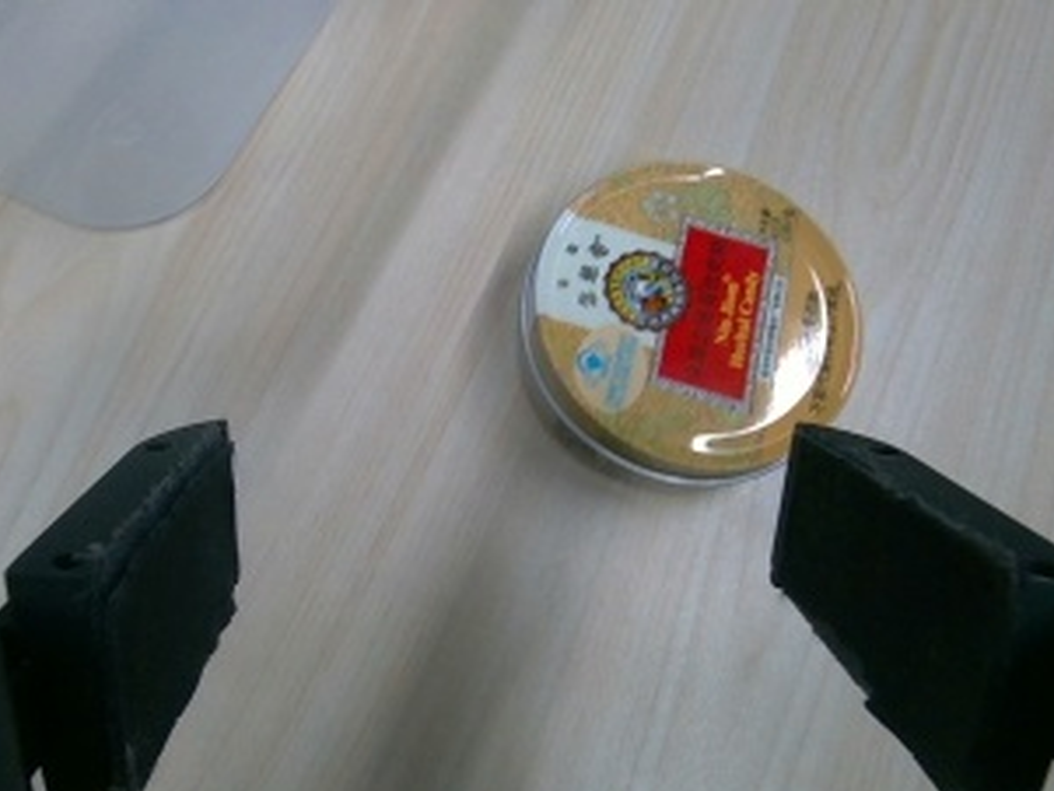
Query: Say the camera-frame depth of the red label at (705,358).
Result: 0.15 meters.
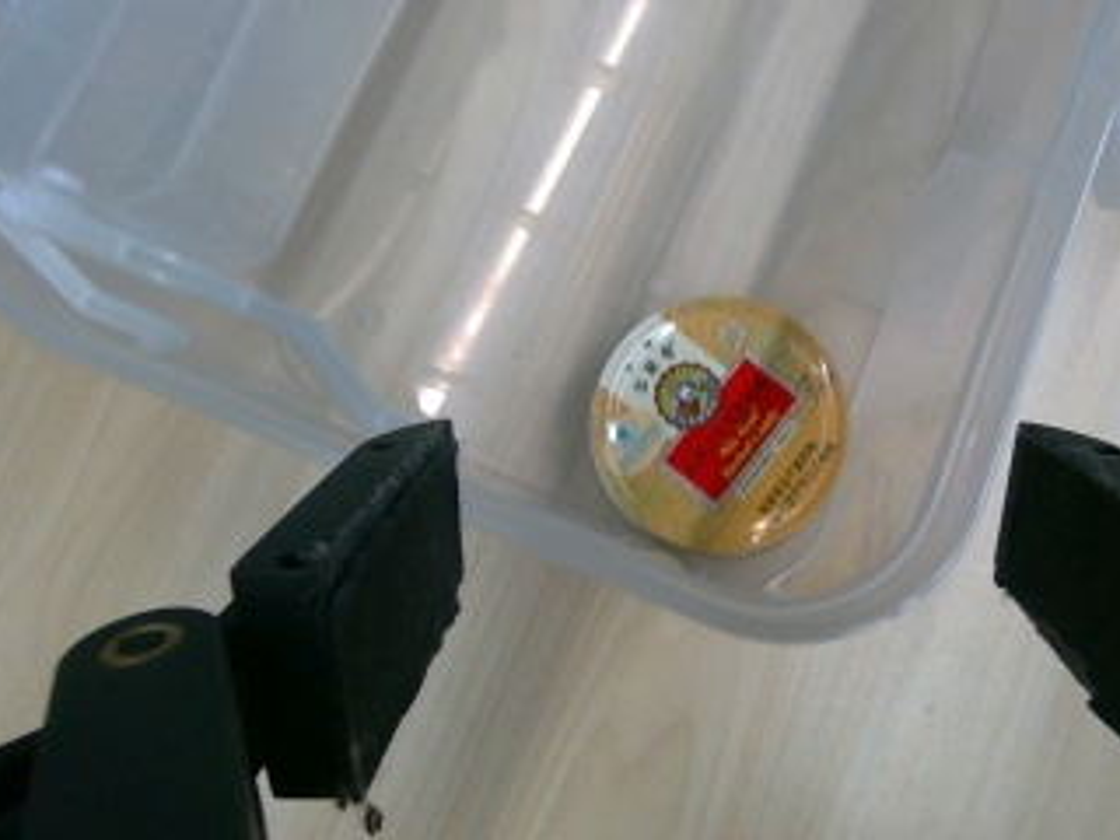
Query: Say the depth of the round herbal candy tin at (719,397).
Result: 0.21 meters.
